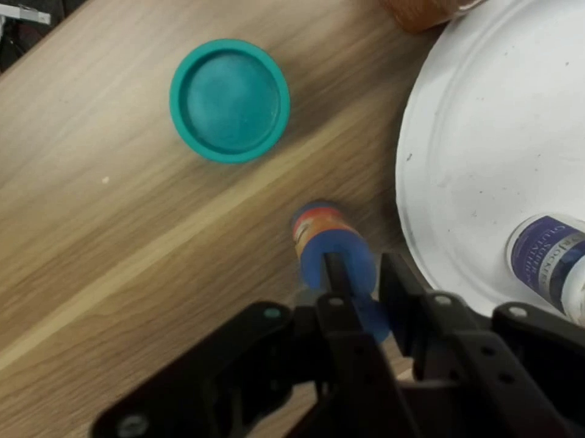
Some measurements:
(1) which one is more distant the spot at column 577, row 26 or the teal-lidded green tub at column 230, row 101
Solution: spot at column 577, row 26
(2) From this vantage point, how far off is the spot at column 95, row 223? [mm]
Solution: 260
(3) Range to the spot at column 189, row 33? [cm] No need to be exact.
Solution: 23
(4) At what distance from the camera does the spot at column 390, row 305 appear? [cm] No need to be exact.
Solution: 16
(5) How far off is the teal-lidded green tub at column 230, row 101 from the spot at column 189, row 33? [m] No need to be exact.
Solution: 0.06
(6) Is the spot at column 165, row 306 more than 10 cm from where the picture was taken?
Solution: Yes.
